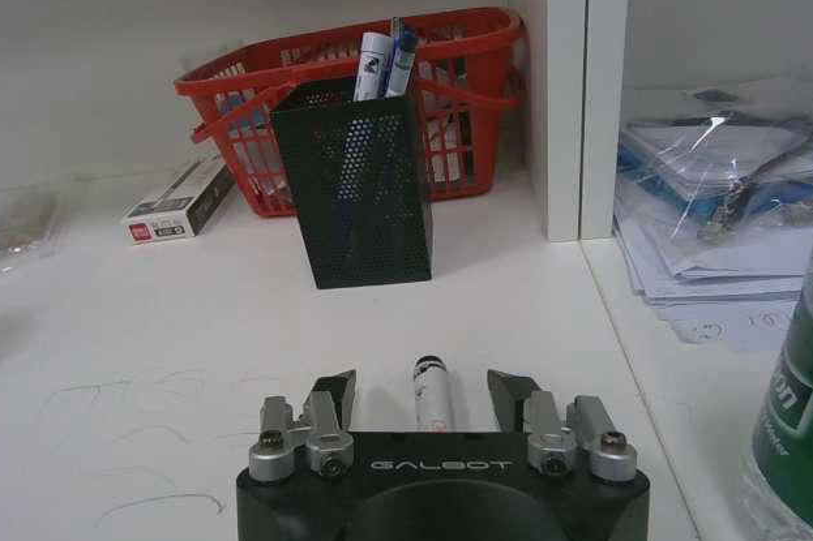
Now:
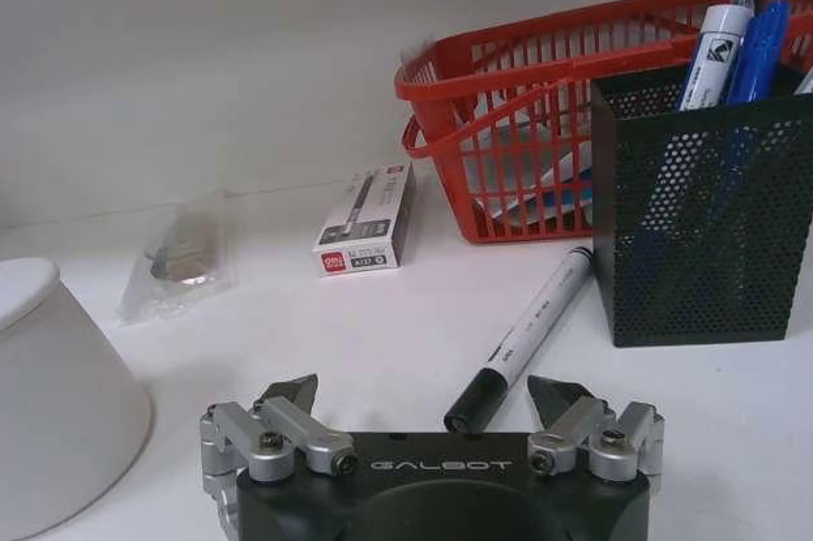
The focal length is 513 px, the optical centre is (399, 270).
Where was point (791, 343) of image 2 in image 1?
[438, 283]
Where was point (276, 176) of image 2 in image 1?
[124, 162]
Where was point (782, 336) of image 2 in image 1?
[429, 277]
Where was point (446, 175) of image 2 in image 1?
[225, 158]
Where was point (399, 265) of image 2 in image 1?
[196, 235]
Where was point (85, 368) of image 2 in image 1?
out of view
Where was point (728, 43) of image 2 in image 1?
[376, 60]
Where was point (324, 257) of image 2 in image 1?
[131, 227]
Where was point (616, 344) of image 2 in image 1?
[318, 286]
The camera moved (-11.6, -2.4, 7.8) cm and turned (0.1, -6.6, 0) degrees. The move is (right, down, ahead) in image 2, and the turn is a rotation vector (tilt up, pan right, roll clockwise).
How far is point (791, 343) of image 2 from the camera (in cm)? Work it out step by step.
In image 1: (438, 283)
Lens distortion: small
Without the rotation = (438, 283) rotated by (-0.1, 6.6, 0) degrees = (498, 284)
Parallax in x = 498 - 791 = -293 px
Pixels from centre = 498 - 399 = 99 px
Depth = (focal length * move right - pixels from centre * move ahead) / parallax = (513 * (-11.6) - 99 * 7.8) / (-293) = (-5950.8 - 772.2) / (-293) = -6723 / (-293) = 22.9 cm
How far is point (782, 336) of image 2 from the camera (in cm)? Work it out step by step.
In image 1: (429, 277)
Lens distortion: small
Without the rotation = (429, 277) rotated by (-0.1, 6.6, 0) degrees = (489, 278)
Parallax in x = 489 - 782 = -293 px
Pixels from centre = 489 - 399 = 90 px
Depth = (focal length * move right - pixels from centre * move ahead) / parallax = (513 * (-11.6) - 90 * 7.8) / (-293) = (-5950.8 - 702) / (-293) = -6652.8 / (-293) = 22.7 cm
